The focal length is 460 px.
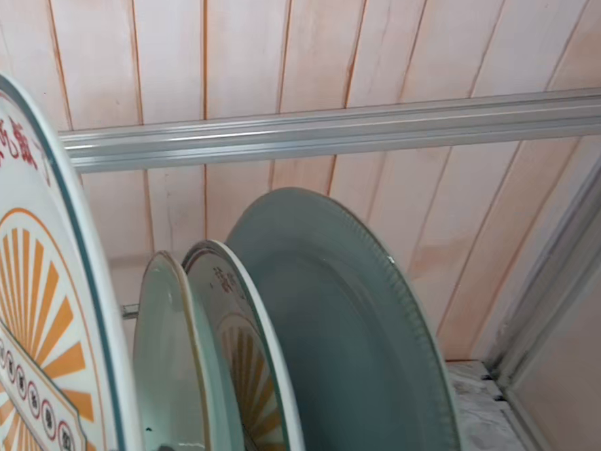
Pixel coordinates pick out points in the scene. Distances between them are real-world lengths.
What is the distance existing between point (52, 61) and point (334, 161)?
314 millimetres

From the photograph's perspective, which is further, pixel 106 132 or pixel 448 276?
pixel 448 276

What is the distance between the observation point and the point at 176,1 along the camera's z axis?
0.391m

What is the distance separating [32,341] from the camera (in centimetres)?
13.4

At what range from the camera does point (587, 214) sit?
0.644 metres

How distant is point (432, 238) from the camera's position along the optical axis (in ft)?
2.107

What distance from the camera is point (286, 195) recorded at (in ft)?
0.779

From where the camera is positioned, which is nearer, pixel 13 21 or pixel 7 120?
pixel 7 120

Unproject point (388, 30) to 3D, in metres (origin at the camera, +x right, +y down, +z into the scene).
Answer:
(0.072, -0.167, 0.468)

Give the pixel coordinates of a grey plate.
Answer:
(360, 380)

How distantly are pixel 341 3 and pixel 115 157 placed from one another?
242 mm

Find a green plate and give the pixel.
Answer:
(167, 366)

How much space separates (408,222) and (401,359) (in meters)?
0.452

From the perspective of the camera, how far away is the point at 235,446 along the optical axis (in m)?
0.158

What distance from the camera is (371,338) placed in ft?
0.625

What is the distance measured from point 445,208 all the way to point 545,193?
10.4 cm

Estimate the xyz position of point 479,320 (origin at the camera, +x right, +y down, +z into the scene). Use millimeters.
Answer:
(225, 121, 755)

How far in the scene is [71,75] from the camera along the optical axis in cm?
39.6
